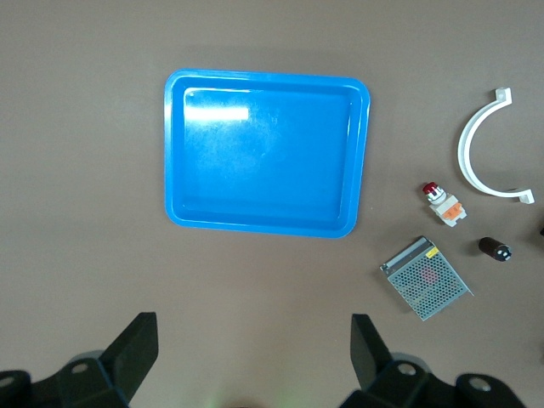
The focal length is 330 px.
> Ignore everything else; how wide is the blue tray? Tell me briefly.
Just about 33.6 centimetres.
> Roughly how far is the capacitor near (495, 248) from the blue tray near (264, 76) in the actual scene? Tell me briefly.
Around 47.5 centimetres.
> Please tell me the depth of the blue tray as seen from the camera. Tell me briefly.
Roughly 51.8 centimetres from the viewpoint.
